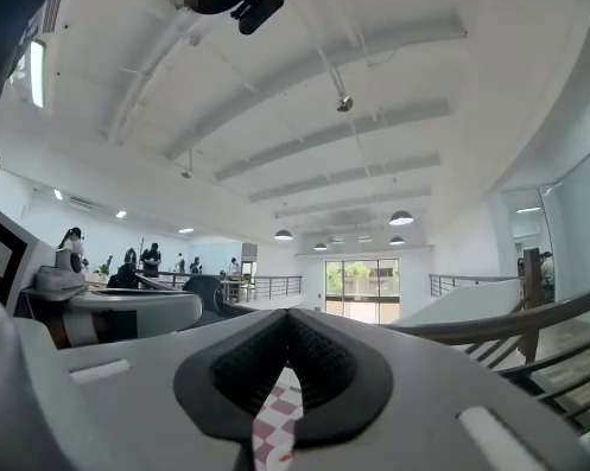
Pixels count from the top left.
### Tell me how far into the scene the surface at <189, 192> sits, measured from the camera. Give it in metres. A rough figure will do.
4.03 metres.

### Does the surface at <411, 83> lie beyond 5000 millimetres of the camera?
No.

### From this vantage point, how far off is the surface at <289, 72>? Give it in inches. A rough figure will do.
72 inches.

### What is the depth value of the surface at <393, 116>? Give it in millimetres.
2483 millimetres.

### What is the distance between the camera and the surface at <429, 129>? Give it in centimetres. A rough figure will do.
259 centimetres.

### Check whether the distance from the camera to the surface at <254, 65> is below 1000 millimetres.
No.

